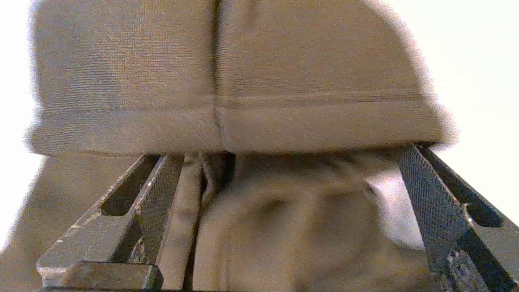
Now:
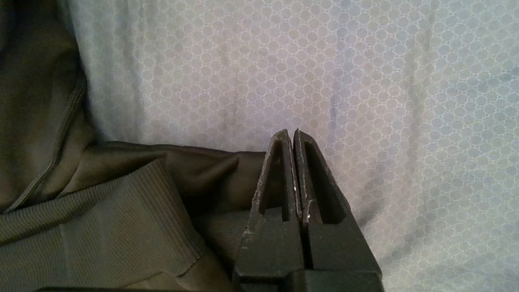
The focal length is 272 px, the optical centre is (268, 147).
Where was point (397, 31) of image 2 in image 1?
out of view
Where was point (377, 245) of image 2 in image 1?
out of view
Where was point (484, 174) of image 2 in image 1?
out of view
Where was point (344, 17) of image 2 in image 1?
out of view
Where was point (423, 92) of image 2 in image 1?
out of view
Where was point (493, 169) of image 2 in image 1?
out of view
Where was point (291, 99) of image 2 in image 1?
out of view
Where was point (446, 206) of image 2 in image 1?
out of view
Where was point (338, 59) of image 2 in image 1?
out of view
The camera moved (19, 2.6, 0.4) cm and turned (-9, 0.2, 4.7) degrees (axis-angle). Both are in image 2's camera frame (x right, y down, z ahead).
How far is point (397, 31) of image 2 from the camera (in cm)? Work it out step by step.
In image 1: out of view, so can't triangulate
Estimated depth ≈ 17.6 cm
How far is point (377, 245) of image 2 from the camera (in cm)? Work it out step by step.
In image 1: out of view, so can't triangulate
Estimated depth ≈ 19.2 cm
